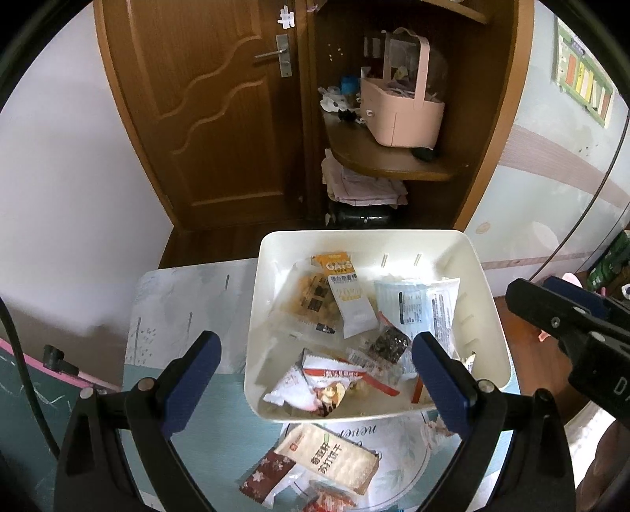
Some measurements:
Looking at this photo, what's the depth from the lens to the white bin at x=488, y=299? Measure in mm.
263 mm
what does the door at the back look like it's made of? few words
brown wood or wood veneer
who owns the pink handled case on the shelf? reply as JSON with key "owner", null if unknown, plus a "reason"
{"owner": null, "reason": "can't tell ownership from the photo"}
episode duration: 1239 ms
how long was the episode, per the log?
The episode lasted 1239 ms.
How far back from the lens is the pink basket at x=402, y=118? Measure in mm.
474 mm
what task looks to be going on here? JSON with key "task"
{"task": "sorting packaged snacks into or out of a white bin on a table"}
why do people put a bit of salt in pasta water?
Salt seasons the pasta from within as it cooks and absorbs water.
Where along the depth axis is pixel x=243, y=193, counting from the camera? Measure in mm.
1216 mm
